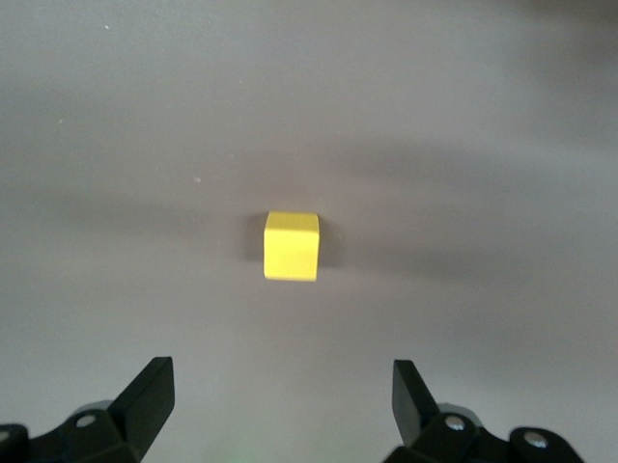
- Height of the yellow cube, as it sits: 0.052 m.
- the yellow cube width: 0.049 m.
